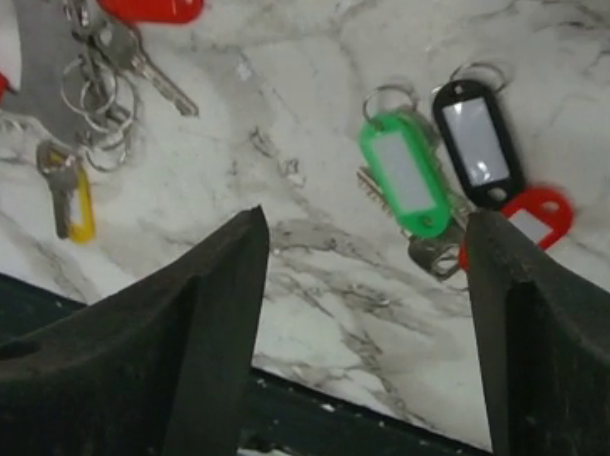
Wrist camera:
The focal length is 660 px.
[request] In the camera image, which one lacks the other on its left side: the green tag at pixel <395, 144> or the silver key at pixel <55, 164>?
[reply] the silver key
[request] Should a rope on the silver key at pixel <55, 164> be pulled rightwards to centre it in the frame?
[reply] yes
